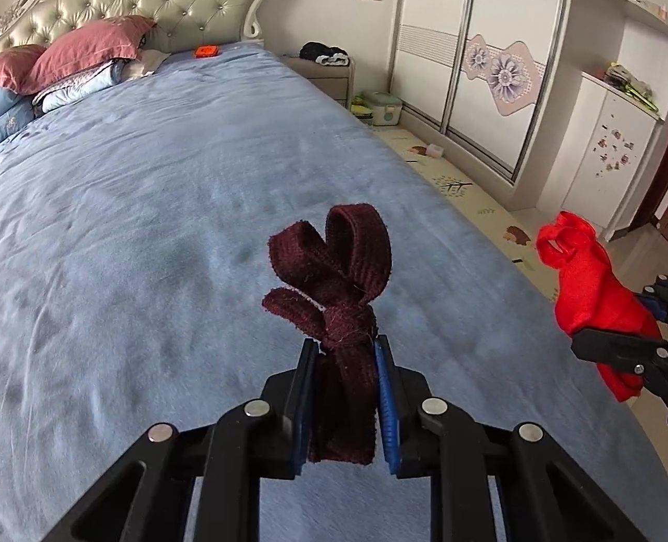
Operator: How much distance separates the camera from the dark maroon knotted fabric strip at pixel (338,307)? Tell me briefly.
Robot: Estimated at 11.9 cm.
Operator: How much distance separates the camera from pixel (531,72)? Tell me briefly.
Robot: Estimated at 94.4 cm.
Operator: How much distance separates the camera from the light blue blanket at pixel (146,244)? Tell me briefly.
Robot: Estimated at 25.7 cm.
Operator: How much distance separates the camera from pixel (417,230)? Tell me briefly.
Robot: Estimated at 29.3 cm.
Operator: How much distance separates the camera from pixel (108,381)? Tell me briefly.
Robot: Estimated at 16.2 cm.
